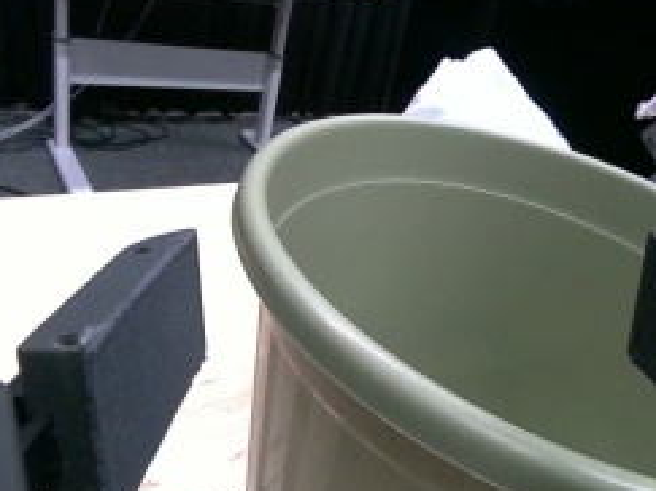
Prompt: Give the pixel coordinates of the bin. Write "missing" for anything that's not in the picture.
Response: <444, 306>

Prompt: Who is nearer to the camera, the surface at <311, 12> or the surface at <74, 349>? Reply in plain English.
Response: The surface at <74, 349>, I think.

